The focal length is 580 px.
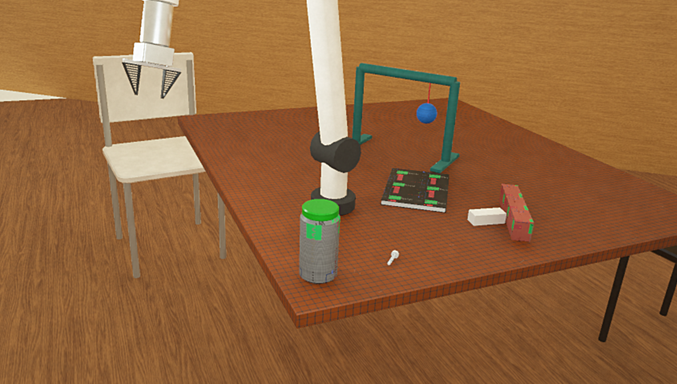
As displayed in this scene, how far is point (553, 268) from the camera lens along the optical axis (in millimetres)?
1164

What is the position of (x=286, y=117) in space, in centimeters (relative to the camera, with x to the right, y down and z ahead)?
(-18.0, -25.7, 200.1)

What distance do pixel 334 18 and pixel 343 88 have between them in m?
0.147

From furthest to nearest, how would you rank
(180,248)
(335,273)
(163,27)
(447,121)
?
(180,248) > (447,121) > (335,273) > (163,27)

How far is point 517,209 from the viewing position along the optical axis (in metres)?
1.263

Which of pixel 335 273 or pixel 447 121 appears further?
pixel 447 121

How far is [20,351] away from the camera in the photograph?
1.986 m

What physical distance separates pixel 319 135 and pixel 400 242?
0.970ft

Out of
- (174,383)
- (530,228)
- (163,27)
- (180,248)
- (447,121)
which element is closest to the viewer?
(163,27)

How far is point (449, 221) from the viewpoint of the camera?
1298mm

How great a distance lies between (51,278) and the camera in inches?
94.80

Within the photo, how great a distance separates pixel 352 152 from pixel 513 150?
72.8 centimetres

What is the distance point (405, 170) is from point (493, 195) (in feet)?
0.789

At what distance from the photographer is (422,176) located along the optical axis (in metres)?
1.511

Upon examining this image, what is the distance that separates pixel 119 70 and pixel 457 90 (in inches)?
62.20

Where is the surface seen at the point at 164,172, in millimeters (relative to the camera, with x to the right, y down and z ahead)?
(-698, -77, 2326)

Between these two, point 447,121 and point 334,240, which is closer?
point 334,240

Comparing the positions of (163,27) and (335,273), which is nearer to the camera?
(163,27)

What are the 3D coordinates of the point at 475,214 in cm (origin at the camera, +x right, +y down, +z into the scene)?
(30.3, 5.0, 127.9)

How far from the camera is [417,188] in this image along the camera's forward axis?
1435mm

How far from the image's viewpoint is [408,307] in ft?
7.653

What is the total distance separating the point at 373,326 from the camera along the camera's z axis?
2205mm

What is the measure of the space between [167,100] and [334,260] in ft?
6.073
